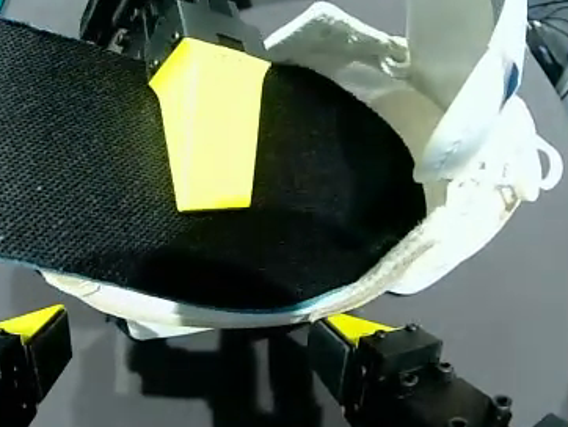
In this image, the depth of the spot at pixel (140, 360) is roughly 15.8 cm.
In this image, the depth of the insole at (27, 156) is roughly 4.9 cm.
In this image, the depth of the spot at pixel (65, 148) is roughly 5.6 cm.
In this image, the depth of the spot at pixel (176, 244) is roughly 7.2 cm.
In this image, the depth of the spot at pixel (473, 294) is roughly 18.8 cm.
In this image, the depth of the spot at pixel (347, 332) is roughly 9.6 cm.
